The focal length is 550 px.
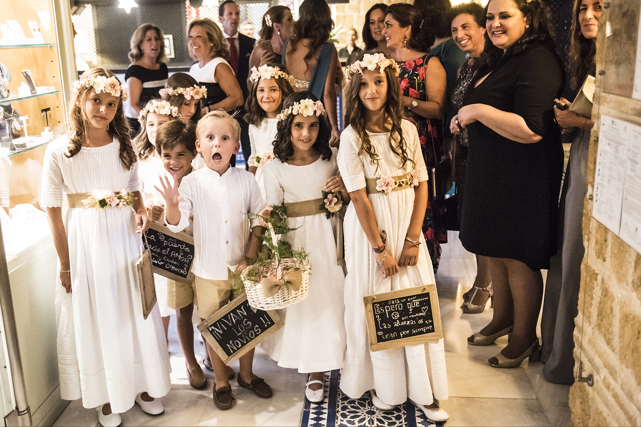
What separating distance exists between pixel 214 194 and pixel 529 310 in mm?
1755

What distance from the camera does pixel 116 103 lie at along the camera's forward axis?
2.52m

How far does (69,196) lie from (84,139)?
27 centimetres

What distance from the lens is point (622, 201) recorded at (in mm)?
1599

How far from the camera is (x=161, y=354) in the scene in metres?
2.66

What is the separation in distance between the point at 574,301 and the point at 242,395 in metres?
1.74

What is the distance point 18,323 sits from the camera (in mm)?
2414

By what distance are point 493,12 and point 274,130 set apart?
1355mm

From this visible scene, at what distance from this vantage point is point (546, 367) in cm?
286

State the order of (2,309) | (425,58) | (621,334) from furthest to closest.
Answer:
(425,58), (2,309), (621,334)

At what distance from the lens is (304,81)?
3.96 meters

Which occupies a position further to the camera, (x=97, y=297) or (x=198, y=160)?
(x=198, y=160)

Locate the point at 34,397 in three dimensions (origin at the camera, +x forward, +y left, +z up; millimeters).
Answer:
(2506, 1309, -841)

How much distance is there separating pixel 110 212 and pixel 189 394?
1.05m

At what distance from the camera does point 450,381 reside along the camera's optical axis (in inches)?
116

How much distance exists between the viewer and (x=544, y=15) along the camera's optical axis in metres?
2.63

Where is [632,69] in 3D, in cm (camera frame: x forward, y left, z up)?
(157, -89, 41)

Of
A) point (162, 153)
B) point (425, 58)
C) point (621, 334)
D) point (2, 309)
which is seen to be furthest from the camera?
point (425, 58)

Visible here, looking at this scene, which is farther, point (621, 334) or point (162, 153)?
point (162, 153)

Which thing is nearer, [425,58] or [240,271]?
[240,271]

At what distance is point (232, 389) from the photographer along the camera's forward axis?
114 inches

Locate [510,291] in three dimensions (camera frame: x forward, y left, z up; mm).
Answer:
(3191, -1109, -455)

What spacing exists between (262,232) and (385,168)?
2.13ft
